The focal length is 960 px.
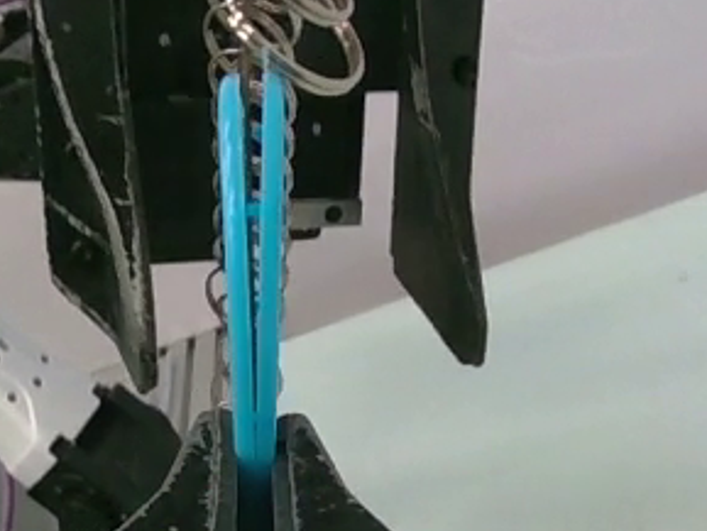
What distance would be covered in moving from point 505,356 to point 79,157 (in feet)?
1.68

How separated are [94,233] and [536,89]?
612 millimetres

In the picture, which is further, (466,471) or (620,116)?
(620,116)

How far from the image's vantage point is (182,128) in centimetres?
29.2

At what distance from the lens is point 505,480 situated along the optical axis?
2.022 feet

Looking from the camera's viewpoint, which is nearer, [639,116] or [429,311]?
[429,311]

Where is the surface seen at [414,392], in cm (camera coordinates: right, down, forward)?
(4.5, 9.6, 72.5)

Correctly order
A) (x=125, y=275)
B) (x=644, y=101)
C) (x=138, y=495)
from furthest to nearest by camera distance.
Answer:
(x=644, y=101)
(x=138, y=495)
(x=125, y=275)

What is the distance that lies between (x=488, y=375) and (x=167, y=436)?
0.25 m

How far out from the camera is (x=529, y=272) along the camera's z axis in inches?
31.65

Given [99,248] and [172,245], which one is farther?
[172,245]

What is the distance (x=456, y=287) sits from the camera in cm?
25.1

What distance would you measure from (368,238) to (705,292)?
28.7 centimetres

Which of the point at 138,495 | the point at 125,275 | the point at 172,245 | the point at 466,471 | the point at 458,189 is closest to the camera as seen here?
the point at 125,275

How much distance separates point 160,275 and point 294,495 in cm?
78.8

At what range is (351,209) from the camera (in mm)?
323

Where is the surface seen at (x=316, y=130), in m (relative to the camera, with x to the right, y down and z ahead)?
(-0.012, -0.043, 0.313)

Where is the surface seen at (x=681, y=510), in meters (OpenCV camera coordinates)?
(0.185, 0.139, 0.552)

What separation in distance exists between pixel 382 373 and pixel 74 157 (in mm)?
519

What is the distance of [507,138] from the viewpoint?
2.726 ft

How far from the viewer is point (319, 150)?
0.32 metres

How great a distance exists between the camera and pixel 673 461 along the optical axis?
583 mm

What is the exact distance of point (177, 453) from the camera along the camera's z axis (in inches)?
22.96
